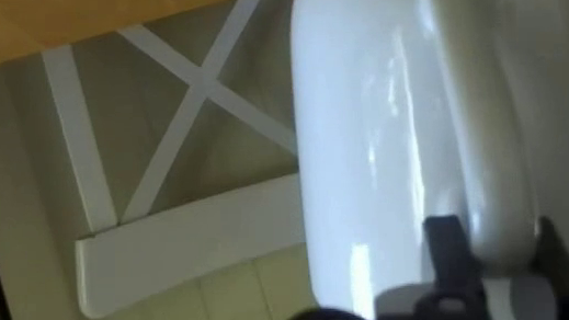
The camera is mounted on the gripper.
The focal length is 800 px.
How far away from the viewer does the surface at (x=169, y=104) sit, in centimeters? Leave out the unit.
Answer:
99.4
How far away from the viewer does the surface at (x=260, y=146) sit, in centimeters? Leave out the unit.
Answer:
102.9
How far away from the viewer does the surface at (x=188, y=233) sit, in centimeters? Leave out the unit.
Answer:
97.4
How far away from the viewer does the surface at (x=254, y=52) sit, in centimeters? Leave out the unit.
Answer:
104.3
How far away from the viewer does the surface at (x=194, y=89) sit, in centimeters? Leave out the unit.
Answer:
98.8
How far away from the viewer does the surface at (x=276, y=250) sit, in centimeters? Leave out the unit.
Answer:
110.4
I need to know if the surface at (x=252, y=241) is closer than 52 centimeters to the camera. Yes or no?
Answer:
no
